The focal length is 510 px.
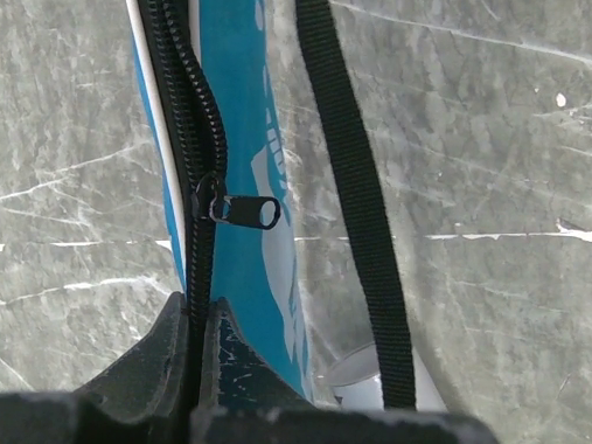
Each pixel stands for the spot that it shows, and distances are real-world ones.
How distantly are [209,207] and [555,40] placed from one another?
30.2cm

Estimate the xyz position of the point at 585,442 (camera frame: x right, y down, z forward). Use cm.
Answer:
(19.5, 15.0, 36.2)

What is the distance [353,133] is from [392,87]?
0.133 feet

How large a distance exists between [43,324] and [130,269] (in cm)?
12.0

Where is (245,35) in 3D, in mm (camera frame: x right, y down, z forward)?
(-16, -58, 158)

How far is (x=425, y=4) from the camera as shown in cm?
35.3

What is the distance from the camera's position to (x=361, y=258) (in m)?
0.381

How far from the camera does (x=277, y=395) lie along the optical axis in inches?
3.07

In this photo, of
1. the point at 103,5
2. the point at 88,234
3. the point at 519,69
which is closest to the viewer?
the point at 519,69

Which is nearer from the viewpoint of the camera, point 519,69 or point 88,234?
point 519,69

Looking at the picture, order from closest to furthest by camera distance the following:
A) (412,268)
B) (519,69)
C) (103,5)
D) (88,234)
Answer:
(519,69) → (412,268) → (103,5) → (88,234)

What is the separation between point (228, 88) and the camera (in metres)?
0.154

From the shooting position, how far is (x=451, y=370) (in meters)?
0.377

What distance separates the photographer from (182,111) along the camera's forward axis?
0.121 meters

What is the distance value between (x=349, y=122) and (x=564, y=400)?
241 millimetres

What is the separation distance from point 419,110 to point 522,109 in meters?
0.062

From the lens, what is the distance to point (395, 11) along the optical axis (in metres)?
0.358

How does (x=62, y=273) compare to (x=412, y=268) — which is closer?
(x=412, y=268)

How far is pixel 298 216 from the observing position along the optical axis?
15.35 inches

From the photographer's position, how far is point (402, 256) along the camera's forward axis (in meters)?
0.376

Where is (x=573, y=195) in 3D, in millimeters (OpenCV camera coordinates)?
(175, -16, 347)
